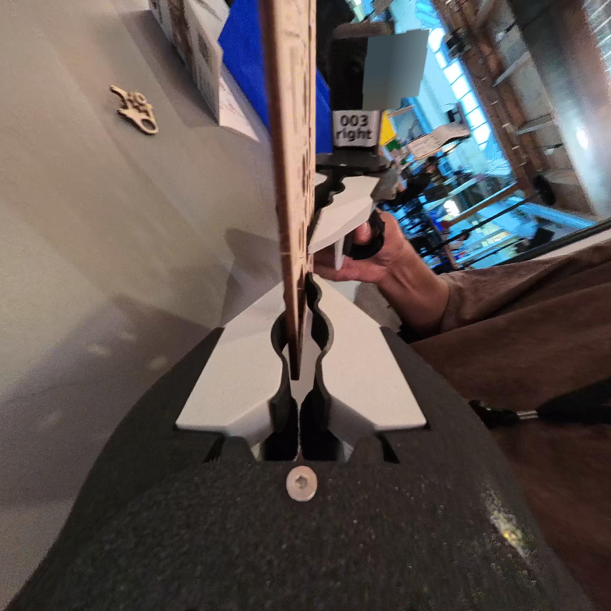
How far from the camera would you say the blue bin at pixel (244, 52) is? Tell me briefly. Estimated at 41.4 centimeters.
distance camera the white box at pixel (198, 59)
Tell me briefly. About 28.4 centimeters.
What's the camera's distance to the spot at (245, 327)? Answer in a sentence. The spot at (245, 327) sits about 9.7 centimeters away.
For this image, determine the depth of the spot at (87, 263). Tell me briefly. About 14.1 centimeters.
The spot at (609, 14) farther than the table at pixel (99, 231) by? Tell me briefly. Around 206.5 centimeters, I think.
